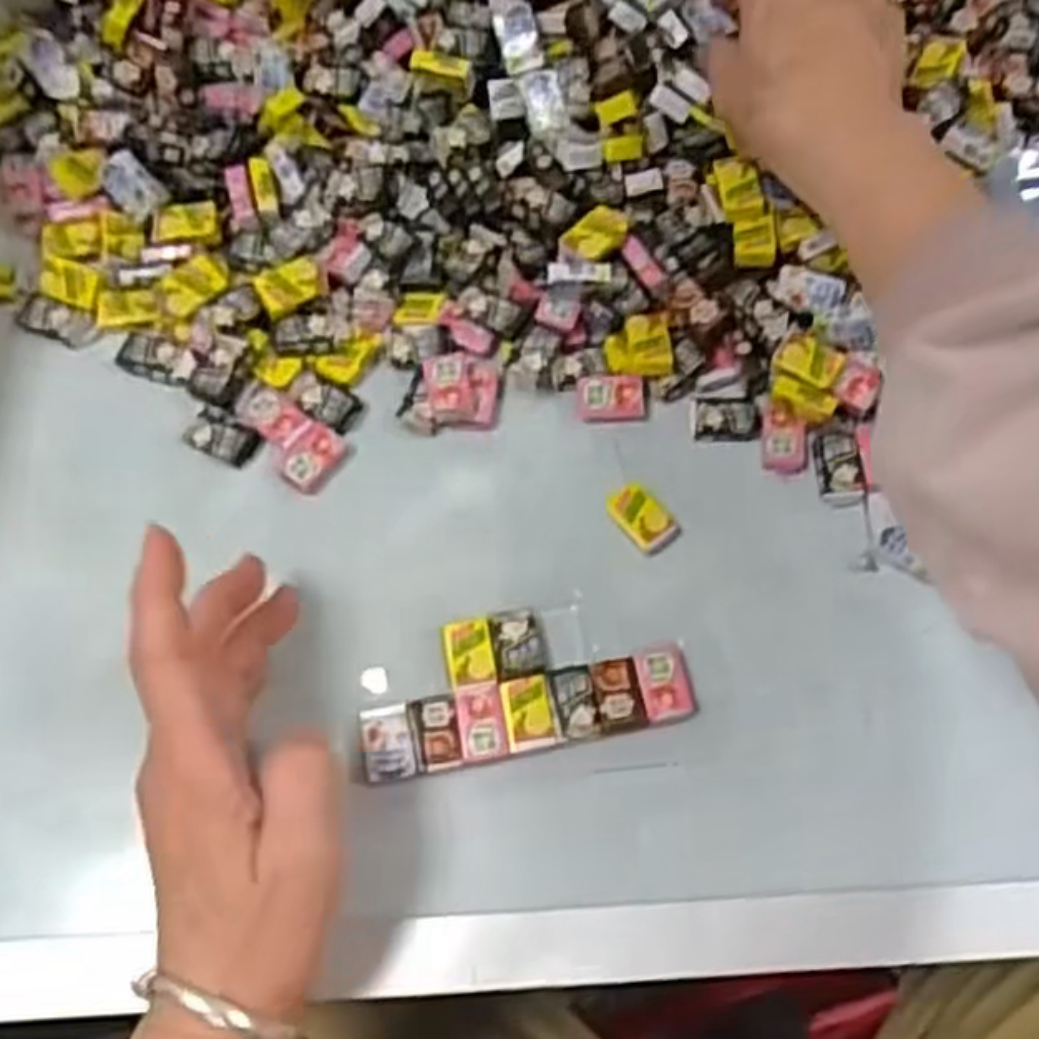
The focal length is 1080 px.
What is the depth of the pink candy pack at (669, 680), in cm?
39.6
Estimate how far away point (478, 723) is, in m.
0.385
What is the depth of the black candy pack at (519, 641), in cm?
39.9
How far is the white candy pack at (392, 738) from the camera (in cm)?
38.3
